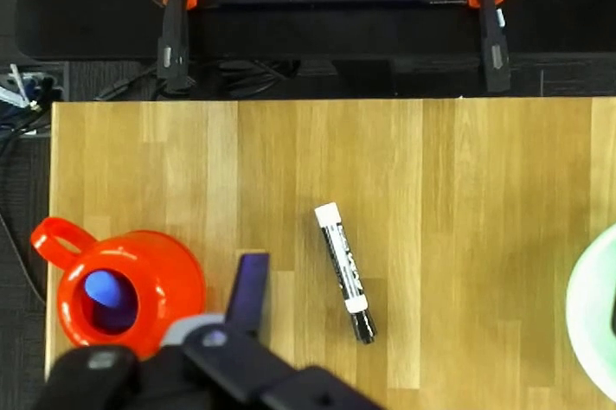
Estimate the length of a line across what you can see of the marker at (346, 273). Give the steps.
Actual span ≈ 12.0 cm
Edge pixels: (324, 205), (369, 342)
Span in pixels = sqrt((369 - 324)^2 + (342 - 205)^2) = 144 px
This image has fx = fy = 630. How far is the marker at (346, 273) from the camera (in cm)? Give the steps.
Distance = focal length * actual span / span in pixels = 630 * 12.0 / 144 = 52.5 cm
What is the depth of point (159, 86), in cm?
61.3
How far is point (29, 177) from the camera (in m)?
1.40
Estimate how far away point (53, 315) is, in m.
0.58
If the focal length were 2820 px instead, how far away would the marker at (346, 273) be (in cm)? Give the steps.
Distance = focal length * actual span / span in pixels = 2820 * 12.0 / 144 = 235.0 cm
